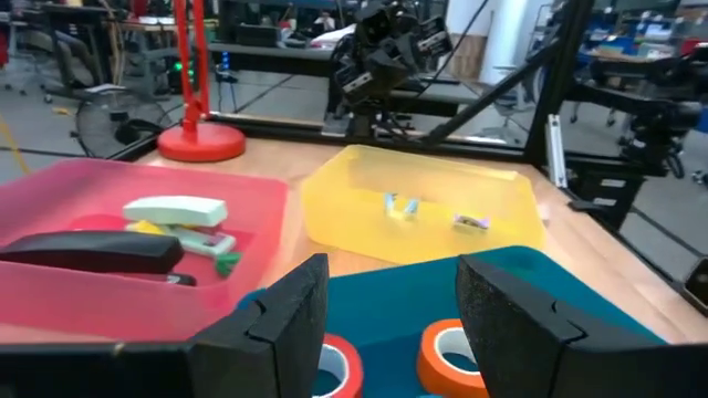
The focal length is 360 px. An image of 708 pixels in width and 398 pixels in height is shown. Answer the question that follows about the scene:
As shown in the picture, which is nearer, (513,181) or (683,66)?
(513,181)

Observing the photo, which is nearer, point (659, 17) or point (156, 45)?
point (156, 45)

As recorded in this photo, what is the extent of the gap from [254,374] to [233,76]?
3.782ft

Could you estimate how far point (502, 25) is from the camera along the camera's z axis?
424.2 cm

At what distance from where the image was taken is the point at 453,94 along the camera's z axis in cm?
106.4

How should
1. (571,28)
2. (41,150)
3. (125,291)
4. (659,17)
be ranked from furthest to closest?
(659,17)
(41,150)
(571,28)
(125,291)

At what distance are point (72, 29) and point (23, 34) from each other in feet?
1.760

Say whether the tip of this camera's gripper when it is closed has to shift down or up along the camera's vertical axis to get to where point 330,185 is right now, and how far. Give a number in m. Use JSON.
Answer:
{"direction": "up", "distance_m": 0.043}

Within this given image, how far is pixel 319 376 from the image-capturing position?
258mm

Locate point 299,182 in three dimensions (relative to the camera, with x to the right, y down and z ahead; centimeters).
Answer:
(-9.1, -3.1, 56.5)

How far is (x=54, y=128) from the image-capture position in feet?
9.127

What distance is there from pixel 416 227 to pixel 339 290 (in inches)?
4.94

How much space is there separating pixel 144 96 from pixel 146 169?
7.705 feet

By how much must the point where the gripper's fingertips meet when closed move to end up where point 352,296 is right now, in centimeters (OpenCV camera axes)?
(-1.4, 5.1, 15.8)

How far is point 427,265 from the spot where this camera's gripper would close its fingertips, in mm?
182

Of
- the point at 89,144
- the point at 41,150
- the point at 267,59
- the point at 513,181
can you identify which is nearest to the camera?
the point at 513,181

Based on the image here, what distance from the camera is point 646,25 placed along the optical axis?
14.678 feet

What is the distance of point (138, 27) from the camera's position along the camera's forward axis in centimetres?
334.2

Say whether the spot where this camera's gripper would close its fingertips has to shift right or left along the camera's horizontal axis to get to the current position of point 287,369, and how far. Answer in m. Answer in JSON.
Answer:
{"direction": "left", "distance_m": 0.023}

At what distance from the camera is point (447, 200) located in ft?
1.717

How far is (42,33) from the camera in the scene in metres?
3.265

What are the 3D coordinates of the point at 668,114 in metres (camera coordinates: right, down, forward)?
(0.613, -0.174, 0.697)

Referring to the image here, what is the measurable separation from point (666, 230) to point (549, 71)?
8.264ft

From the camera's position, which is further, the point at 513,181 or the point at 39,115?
the point at 39,115

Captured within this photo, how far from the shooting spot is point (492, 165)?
0.732m

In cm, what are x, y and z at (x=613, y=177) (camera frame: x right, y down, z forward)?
(54.1, -5.4, 74.8)

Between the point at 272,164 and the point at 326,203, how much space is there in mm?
280
